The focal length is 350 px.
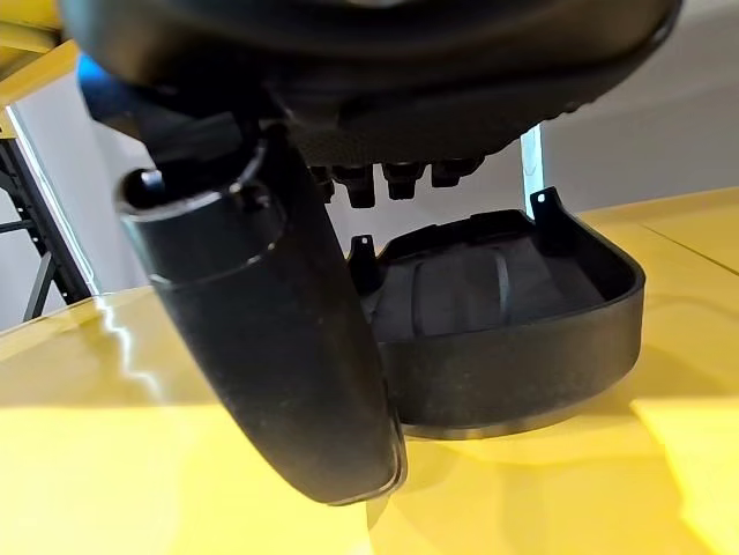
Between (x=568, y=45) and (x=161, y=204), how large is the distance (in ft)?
0.19

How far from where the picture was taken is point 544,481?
0.379ft

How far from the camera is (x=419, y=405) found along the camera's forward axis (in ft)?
0.34

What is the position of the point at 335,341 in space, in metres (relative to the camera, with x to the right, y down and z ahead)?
(-0.006, 0.009, 0.062)

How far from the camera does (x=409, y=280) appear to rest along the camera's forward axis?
0.21 m

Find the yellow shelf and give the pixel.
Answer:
(137, 359)

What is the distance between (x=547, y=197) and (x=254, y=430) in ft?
0.67

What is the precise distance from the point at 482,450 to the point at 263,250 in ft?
0.37

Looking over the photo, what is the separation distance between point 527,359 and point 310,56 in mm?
87

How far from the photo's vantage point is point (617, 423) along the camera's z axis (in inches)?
4.98

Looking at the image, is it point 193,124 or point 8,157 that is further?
point 8,157

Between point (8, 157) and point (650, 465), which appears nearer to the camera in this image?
point (650, 465)

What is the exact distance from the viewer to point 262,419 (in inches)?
2.56

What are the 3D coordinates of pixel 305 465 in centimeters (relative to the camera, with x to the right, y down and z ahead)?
(-1.3, 3.6, 7.2)

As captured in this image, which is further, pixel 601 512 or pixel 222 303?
pixel 601 512

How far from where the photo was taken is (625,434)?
123 mm

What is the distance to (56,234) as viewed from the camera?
771mm

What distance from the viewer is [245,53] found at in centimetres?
4.3
